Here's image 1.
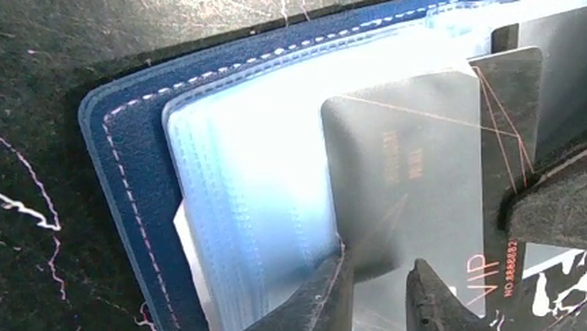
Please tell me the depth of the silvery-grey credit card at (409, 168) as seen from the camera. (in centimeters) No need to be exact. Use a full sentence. Relative to the camera, the silvery-grey credit card at (409, 168) sits at a depth of 14 cm.
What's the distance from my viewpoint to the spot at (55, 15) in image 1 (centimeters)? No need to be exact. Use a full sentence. The spot at (55, 15) in image 1 has a depth from the camera of 10 cm.
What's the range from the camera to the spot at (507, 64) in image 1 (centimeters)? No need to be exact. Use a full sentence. The depth of the spot at (507, 64) in image 1 is 14 cm.
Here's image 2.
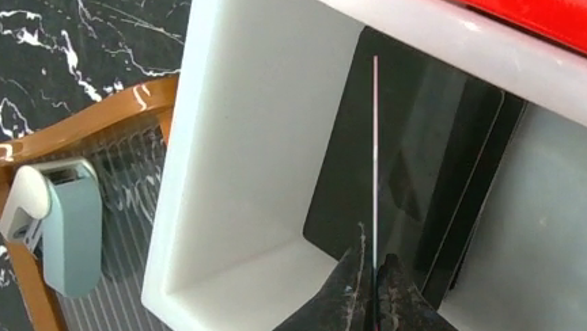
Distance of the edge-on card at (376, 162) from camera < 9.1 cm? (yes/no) no
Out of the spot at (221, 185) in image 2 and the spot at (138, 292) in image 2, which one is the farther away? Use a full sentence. Between the spot at (221, 185) in image 2 and the spot at (138, 292) in image 2, the greater distance from the camera belongs to the spot at (138, 292) in image 2.
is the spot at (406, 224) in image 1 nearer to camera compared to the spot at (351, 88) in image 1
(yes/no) no
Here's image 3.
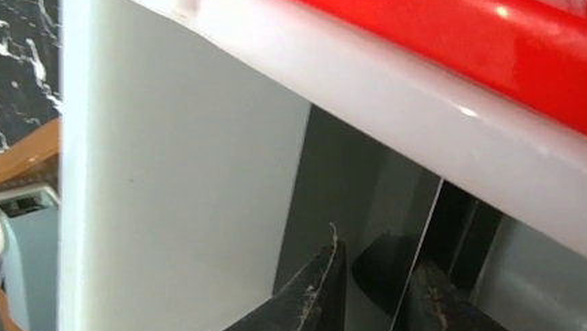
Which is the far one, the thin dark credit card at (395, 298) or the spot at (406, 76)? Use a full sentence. Of the thin dark credit card at (395, 298) and the spot at (406, 76), the one sitting further away is the thin dark credit card at (395, 298).
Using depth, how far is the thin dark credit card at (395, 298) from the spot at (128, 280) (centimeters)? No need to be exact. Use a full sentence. The segment joining the thin dark credit card at (395, 298) and the spot at (128, 280) has a length of 6 cm.
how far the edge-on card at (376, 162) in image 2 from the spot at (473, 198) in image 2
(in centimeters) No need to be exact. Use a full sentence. The edge-on card at (376, 162) in image 2 and the spot at (473, 198) in image 2 sit about 4 cm from each other.
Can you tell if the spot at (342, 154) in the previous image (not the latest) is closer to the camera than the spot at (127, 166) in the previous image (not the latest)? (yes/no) yes
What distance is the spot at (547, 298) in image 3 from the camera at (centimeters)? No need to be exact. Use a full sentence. The camera is separated from the spot at (547, 298) in image 3 by 14 cm.
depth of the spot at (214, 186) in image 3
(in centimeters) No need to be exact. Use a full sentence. In camera coordinates, the spot at (214, 186) in image 3 has a depth of 15 cm.
